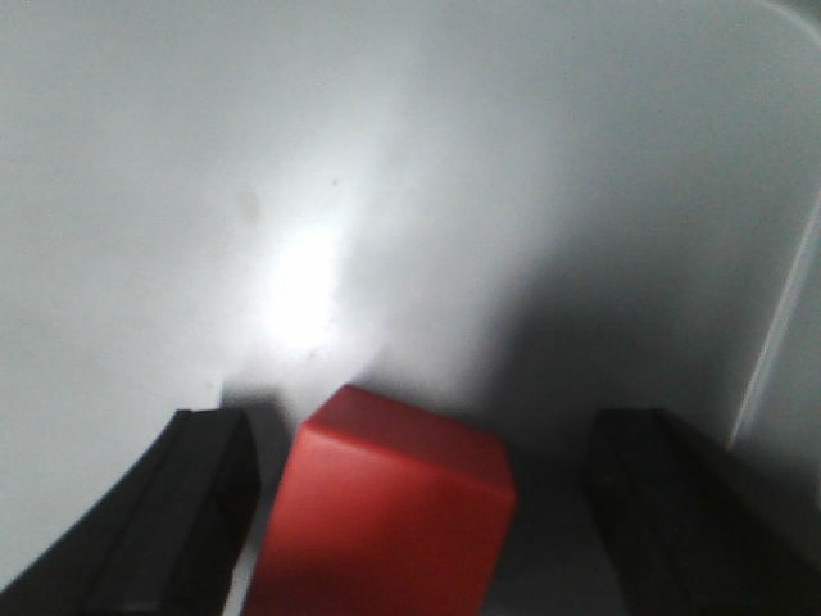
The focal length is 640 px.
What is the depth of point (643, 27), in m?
0.122
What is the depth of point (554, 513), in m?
0.127
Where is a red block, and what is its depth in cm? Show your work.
Pixel: (394, 506)
Edges: (278, 494), (493, 565)
Span in pixels = sqrt((493 - 278)^2 + (565 - 494)^2) = 226 px
Physical span ≈ 3.4 cm
Distance = focal length * physical span / span in pixels = 640 * 3.4 / 226 = 9.6 cm
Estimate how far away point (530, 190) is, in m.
0.127
